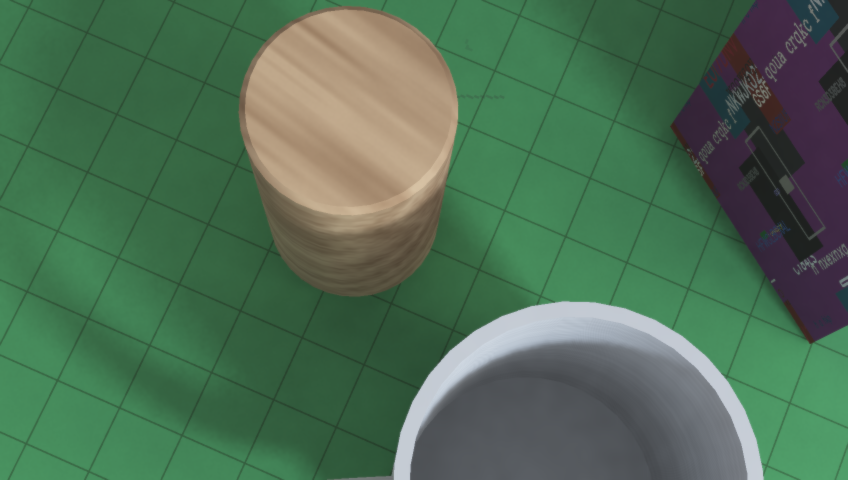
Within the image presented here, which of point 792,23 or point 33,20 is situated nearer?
point 792,23

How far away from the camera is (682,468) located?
1.049 ft

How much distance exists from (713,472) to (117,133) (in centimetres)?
17.9

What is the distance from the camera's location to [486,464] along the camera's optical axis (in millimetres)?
355

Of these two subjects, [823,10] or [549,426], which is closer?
[823,10]

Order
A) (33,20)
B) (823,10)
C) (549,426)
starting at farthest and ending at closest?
(33,20) → (549,426) → (823,10)

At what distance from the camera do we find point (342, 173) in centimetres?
28.1

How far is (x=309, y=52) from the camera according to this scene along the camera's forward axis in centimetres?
28.7

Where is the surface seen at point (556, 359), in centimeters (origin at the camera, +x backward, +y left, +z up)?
(-32.8, -3.1, -2.8)

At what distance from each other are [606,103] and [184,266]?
4.72 inches

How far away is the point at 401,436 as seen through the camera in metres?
0.27

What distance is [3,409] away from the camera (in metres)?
0.36

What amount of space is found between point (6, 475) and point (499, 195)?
0.472 feet

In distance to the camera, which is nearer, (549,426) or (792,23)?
(792,23)

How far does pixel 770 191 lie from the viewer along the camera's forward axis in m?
0.34

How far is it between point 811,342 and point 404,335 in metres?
0.10

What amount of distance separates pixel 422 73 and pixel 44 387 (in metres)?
0.14

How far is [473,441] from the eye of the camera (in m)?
0.36

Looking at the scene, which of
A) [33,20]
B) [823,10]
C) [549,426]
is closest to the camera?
[823,10]

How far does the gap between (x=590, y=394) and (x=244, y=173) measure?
106mm

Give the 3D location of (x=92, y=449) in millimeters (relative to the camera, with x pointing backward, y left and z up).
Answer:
(-356, 83, -52)

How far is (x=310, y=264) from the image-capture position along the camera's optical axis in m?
0.34

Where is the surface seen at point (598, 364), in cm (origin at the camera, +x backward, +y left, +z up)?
(-32.0, -3.9, -2.8)
